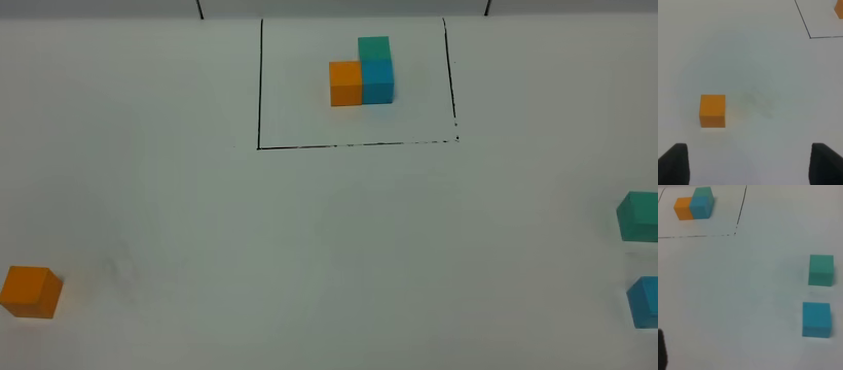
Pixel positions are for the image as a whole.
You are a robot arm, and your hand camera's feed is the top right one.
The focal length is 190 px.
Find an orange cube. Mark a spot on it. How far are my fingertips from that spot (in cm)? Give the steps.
Where the fingertips would meet: at (754, 152), depth ~ 10.2 cm
Orange cube: at (712, 111), depth ~ 29.5 cm
Forward = object depth - fingertip depth = 29.5 - 10.2 = 19.3 cm
Right of the fingertips ~ -5.2 cm
Down from the fingertips ~ 0.6 cm
Total distance = sqrt(forward**2 + right**2 + down**2) = sqrt(19.3**2 + (-5.2)**2 + 0.6**2) = 20.0 cm
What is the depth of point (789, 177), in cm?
28.7
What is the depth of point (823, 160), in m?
0.085
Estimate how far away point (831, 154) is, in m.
0.086
